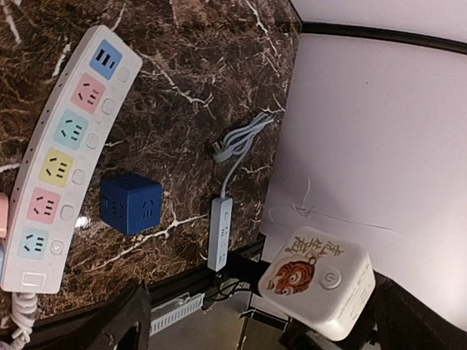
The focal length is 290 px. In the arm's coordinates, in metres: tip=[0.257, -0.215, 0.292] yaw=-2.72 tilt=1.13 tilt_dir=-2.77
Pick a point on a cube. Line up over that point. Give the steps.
Cube: at (130, 197)
Spot straight below the gripper: (4, 156)
Gap right in the image ~ 0.105 m
Gap up in the image ~ -0.092 m
Image right, in the arm's axes = (cos(yaw), sin(yaw)) = (cos(-2.72), sin(-2.72)) = (-0.912, -0.409)
Image up, in the arm's axes = (-sin(yaw), cos(yaw)) = (0.409, -0.912)
Move = gap right * image right + gap up * image up = 0.105 * (-0.912, -0.409) + (-0.092) * (0.409, -0.912) = (-0.133, 0.041) m
New position = tip + move = (0.257, -0.215) + (-0.133, 0.041) = (0.124, -0.174) m
Distance to move = sqrt((-0.133)**2 + 0.041**2) = 0.139 m
Lined up already (within 0.02 m)? 0.139 >= 0.02, so no
